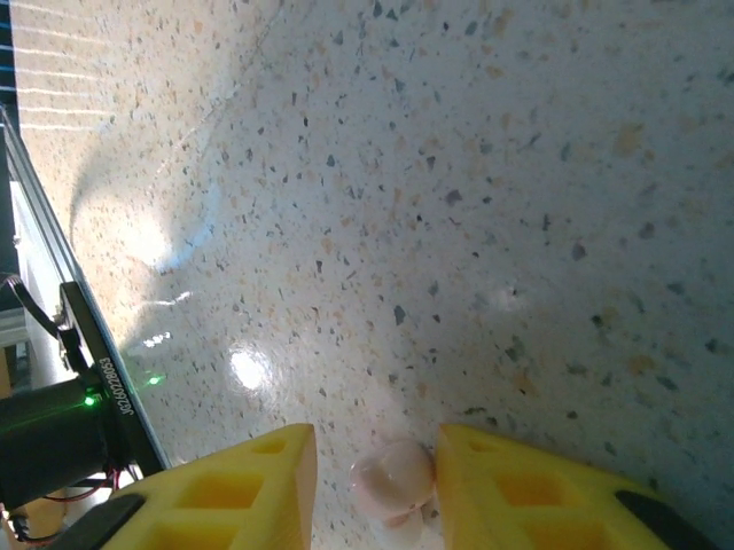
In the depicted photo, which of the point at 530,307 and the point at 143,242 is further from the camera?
the point at 143,242

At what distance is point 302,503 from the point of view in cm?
7.6

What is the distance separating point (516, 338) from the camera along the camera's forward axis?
79 mm

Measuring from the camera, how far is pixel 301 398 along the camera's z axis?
0.435 feet

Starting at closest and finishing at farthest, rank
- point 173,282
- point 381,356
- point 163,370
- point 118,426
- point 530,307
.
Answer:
1. point 530,307
2. point 381,356
3. point 173,282
4. point 163,370
5. point 118,426

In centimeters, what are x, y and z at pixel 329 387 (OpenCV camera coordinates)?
(-1.1, 2.9, 12.1)

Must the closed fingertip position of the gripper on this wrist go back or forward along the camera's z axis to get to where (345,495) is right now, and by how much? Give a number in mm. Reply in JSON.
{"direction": "forward", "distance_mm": 32}

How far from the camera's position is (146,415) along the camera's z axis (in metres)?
0.259

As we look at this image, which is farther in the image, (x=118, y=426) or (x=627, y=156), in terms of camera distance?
(x=118, y=426)

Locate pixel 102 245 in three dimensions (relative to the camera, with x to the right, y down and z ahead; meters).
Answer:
(-0.153, -0.019, 0.256)

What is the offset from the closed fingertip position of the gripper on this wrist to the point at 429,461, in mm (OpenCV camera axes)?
(12, 5, 4)

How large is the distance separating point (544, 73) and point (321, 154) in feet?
0.179

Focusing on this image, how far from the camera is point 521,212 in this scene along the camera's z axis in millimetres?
74

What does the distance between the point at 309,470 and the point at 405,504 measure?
0.083 feet

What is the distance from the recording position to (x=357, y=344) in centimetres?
11.0

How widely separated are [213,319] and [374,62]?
0.369 feet

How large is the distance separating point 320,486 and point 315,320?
5.3cm

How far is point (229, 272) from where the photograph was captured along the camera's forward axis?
0.493ft

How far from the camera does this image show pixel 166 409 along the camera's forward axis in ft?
0.742

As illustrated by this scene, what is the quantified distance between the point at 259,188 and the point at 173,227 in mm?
68

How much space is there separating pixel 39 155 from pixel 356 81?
0.349m

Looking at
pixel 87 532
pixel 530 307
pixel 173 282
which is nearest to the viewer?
pixel 87 532

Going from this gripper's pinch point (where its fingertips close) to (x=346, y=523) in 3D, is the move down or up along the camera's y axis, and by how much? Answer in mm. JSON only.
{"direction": "down", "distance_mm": 35}

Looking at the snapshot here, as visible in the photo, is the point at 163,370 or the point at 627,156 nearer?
the point at 627,156

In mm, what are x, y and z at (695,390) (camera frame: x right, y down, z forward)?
(45, 15, 60)

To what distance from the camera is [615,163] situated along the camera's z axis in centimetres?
6.2

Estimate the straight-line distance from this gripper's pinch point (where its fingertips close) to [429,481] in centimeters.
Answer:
1.5
